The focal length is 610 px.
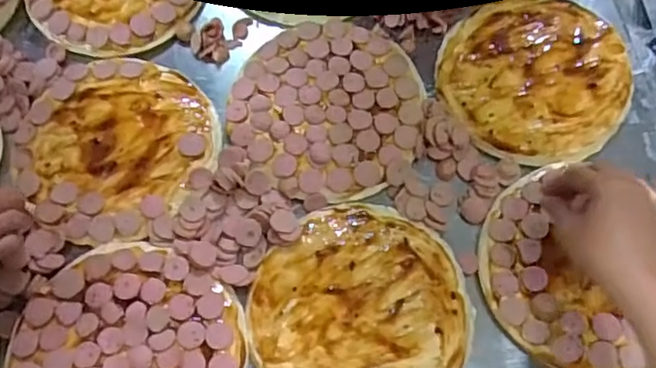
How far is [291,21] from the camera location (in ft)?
2.28

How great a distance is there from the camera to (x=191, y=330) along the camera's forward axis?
0.54m

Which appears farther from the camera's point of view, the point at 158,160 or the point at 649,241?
the point at 158,160

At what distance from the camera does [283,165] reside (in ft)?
2.01

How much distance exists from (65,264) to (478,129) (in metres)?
0.42

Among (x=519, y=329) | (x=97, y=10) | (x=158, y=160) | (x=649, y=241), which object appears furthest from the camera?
(x=97, y=10)

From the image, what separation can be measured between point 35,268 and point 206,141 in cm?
19.9

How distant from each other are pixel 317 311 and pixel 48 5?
1.511ft

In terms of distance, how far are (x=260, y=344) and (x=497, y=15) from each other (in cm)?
43.4

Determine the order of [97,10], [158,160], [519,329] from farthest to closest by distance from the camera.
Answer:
[97,10], [158,160], [519,329]

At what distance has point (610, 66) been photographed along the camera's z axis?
641 millimetres

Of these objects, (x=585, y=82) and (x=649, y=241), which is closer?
(x=649, y=241)

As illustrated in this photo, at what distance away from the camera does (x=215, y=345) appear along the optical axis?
21.05 inches

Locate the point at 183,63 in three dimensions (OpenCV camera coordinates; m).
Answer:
(-0.162, -0.135, 0.688)

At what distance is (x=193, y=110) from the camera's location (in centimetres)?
64.0

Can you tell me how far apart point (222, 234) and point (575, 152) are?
1.184 ft

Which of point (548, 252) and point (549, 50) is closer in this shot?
point (548, 252)

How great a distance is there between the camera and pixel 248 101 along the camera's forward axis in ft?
2.11

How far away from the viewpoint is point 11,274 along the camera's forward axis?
56.1 cm

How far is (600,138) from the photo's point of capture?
24.56 inches

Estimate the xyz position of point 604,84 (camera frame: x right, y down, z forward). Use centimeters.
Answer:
(28.6, -10.3, 63.4)

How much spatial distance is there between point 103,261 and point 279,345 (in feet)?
0.60

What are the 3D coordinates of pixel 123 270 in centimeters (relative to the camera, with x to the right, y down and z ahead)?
(-18.9, 8.0, 56.6)
